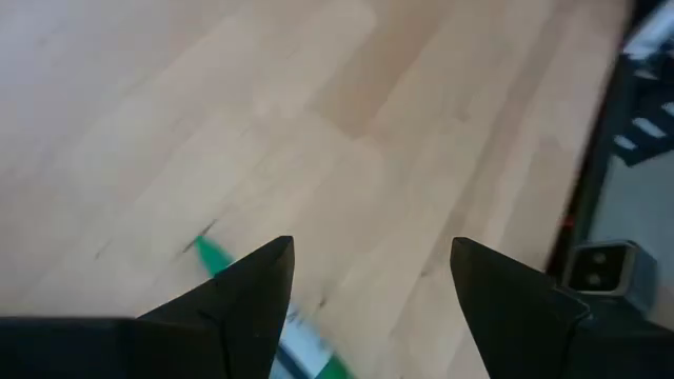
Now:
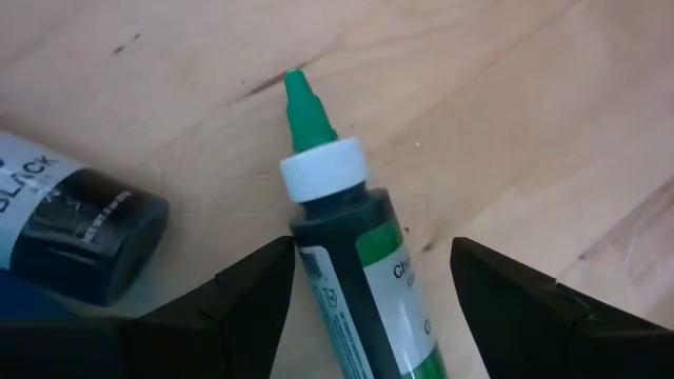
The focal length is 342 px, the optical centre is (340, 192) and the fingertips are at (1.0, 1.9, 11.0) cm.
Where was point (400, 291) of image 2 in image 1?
[295, 326]
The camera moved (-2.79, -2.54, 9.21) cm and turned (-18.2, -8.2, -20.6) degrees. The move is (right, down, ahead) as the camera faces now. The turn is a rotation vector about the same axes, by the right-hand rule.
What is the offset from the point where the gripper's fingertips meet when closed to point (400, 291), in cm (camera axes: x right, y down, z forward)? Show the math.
Same point in image 1: (295, 326)
Lens distortion: small
With the camera's turn undone = (295, 326) rotated by (18.2, 8.2, 20.6) degrees = (323, 198)
Disparity in y = 198 - 291 = -93 px
Pixels from centre = 198 - 192 = 6 px
Depth = (focal length * move down - pixels from centre * move ahead) / disparity = (342 * (-2.54) - 6 * 9.21) / (-93) = (-868.68 - 55.26) / (-93) = -923.94 / (-93) = 9.9 cm
Right of the camera = (x - centre x) * depth / focal length = (400 - 340) * 9.9 / 342 = 1.7 cm
Down from the camera = (y - centre y) * depth / focal length = (291 - 192) * 9.9 / 342 = 2.9 cm
From the fingertips = (right, down, depth) - fingertips = (1.7, 2.9, 9.9) - (1.0, 1.9, 11.0) = (0.7, 1.0, -1.1) cm
Would closing now pinch that exact spot? yes
